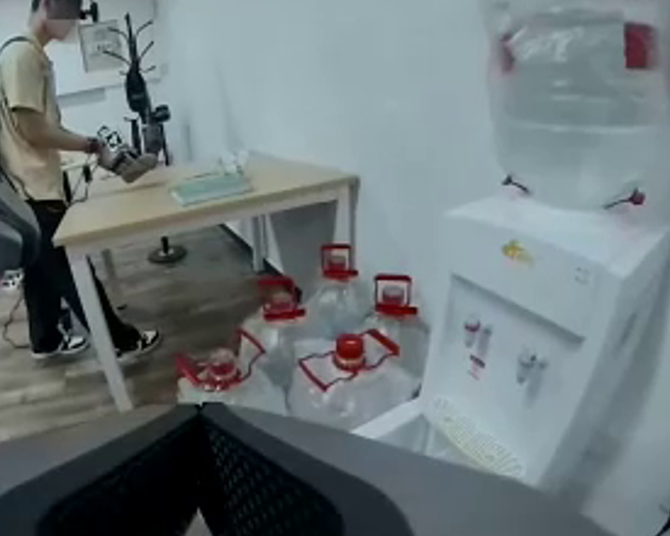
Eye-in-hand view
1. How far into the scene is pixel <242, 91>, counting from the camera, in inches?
76.1 inches.
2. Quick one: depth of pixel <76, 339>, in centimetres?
146.8 centimetres.
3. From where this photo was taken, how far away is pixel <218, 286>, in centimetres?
215.8 centimetres.
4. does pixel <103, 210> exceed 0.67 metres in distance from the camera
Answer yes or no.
Yes.
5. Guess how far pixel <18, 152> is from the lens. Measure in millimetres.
998 millimetres.
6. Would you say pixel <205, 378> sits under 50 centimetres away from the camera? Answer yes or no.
No.
